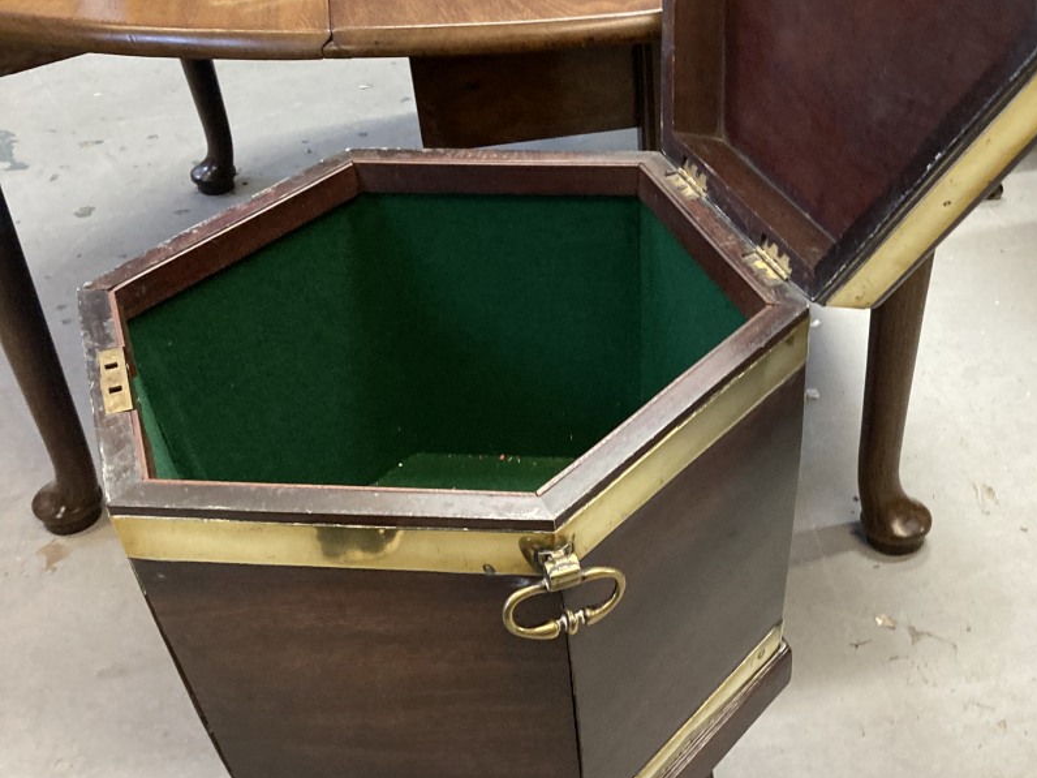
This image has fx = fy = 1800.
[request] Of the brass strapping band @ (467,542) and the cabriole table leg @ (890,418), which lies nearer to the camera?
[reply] The brass strapping band
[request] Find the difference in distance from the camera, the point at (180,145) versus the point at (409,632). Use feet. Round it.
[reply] About 5 ft
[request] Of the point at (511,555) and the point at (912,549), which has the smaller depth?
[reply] The point at (511,555)
